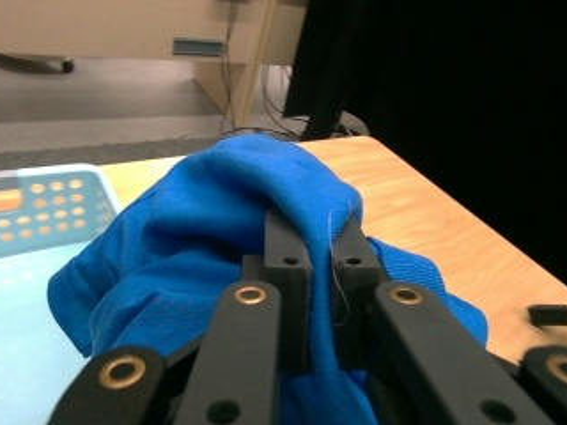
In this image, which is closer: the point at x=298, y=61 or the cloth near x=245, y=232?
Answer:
The cloth near x=245, y=232
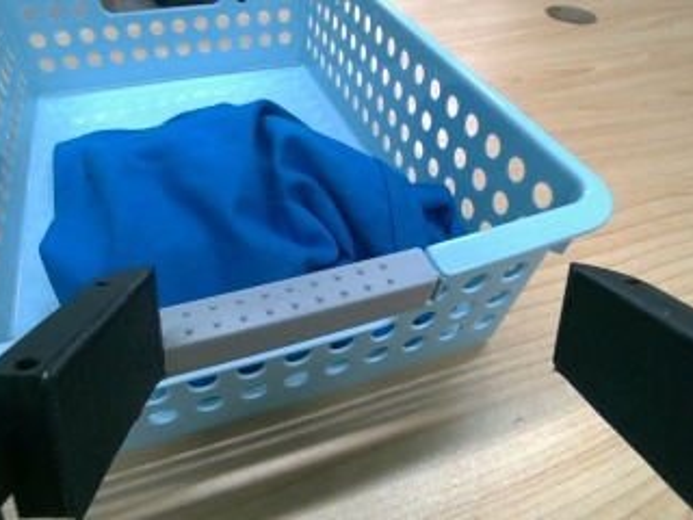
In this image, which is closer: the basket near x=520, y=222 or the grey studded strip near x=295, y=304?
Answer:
The grey studded strip
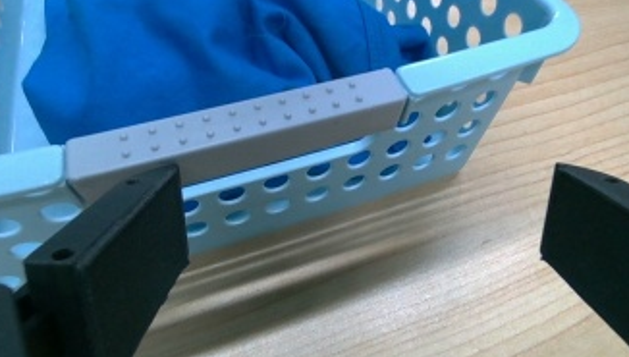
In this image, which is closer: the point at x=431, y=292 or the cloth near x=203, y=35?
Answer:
The cloth near x=203, y=35
